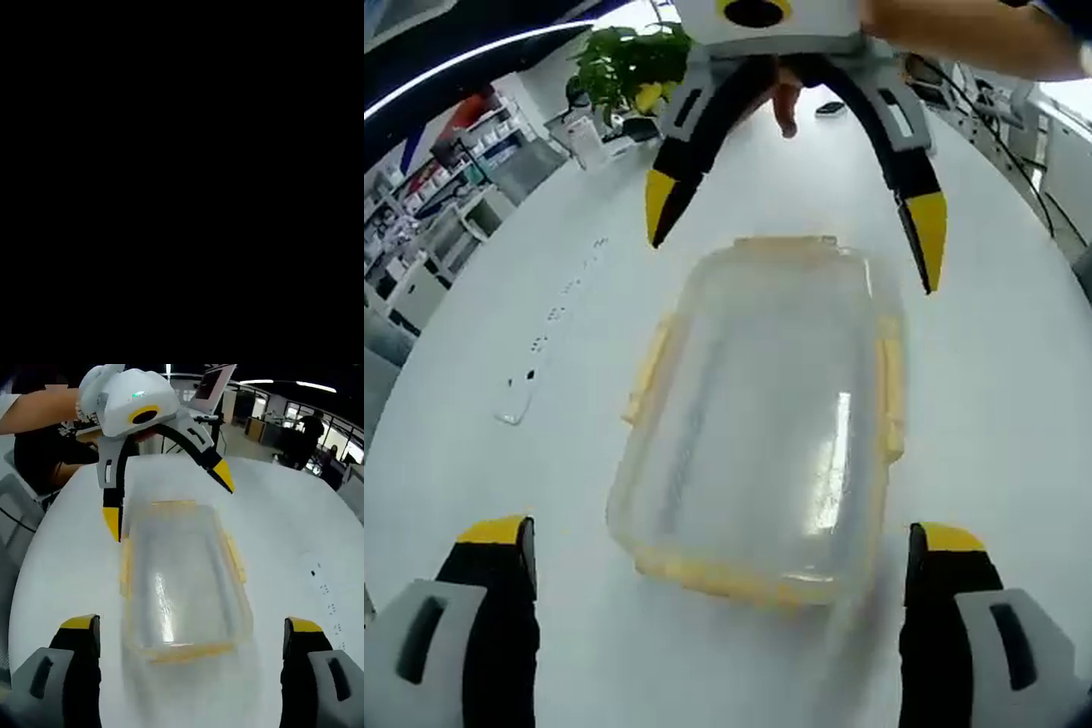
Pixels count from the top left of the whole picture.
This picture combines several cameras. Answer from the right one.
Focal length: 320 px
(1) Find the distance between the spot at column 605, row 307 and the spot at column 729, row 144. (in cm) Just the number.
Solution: 42.4
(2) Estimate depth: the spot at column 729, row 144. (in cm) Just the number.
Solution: 50.5
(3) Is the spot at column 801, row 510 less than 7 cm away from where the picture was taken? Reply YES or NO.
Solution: NO.
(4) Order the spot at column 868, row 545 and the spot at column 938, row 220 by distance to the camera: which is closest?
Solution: spot at column 938, row 220
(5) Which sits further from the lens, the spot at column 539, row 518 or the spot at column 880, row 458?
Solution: spot at column 539, row 518
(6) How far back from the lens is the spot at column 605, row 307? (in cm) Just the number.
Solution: 31.2
